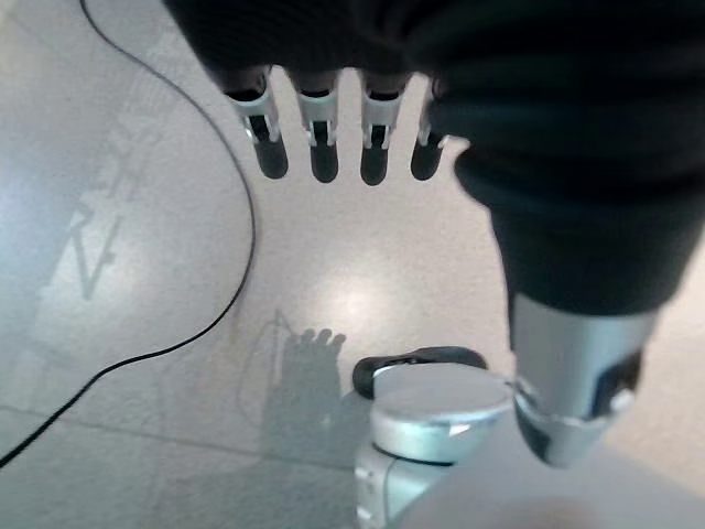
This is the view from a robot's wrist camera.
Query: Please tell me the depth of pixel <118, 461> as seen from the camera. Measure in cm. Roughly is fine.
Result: 45
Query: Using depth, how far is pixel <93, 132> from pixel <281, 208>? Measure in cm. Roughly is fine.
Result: 36
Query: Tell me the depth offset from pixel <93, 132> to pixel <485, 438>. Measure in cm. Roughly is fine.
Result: -38
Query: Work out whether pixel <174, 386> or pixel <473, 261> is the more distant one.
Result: pixel <473, 261>
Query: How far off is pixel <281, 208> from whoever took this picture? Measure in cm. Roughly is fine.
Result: 57
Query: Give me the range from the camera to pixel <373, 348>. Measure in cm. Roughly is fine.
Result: 51
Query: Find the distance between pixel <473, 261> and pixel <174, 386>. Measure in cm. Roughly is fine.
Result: 49
